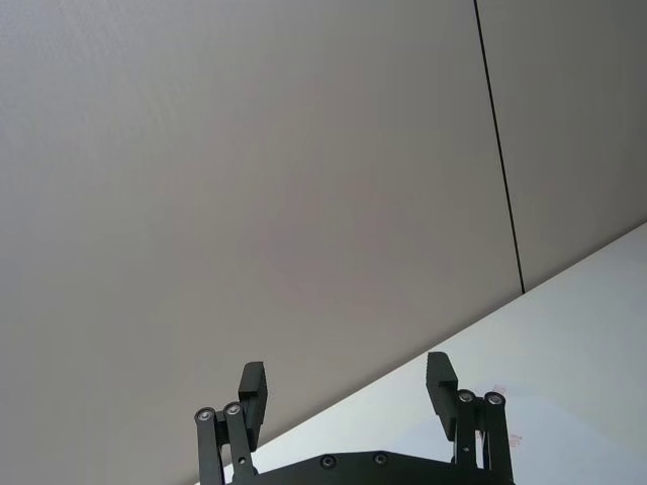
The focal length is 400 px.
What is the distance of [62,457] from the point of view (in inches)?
12.93

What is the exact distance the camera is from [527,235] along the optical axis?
528mm

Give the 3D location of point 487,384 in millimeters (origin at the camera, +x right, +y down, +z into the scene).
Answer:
(162, 147, 394)

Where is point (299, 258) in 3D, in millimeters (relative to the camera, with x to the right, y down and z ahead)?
(-25, 22, 396)

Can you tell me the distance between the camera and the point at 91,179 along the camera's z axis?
31.1 cm

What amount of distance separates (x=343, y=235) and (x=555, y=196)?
0.325m

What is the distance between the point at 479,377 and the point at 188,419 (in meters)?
0.290

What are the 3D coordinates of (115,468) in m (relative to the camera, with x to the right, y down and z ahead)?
(-0.184, 0.204, 0.347)

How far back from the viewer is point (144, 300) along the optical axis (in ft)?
1.114

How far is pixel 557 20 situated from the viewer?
19.24 inches

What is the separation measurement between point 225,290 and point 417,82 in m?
0.292

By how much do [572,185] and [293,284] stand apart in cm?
42.2

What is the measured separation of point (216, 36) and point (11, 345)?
0.968ft

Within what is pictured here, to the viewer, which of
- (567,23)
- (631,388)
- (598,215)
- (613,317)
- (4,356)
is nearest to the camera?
(4,356)

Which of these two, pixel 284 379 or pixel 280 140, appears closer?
pixel 280 140

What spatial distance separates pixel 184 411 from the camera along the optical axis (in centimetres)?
36.7

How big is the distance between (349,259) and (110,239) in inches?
8.80

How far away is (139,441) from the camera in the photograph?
35.3 centimetres

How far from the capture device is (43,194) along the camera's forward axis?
0.299 m

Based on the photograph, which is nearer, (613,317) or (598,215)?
(613,317)

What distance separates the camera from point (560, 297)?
0.500 m

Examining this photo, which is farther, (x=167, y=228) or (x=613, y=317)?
(x=613, y=317)

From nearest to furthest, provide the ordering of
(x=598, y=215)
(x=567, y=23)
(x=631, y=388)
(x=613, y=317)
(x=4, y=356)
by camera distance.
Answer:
(x=4, y=356) → (x=631, y=388) → (x=613, y=317) → (x=567, y=23) → (x=598, y=215)
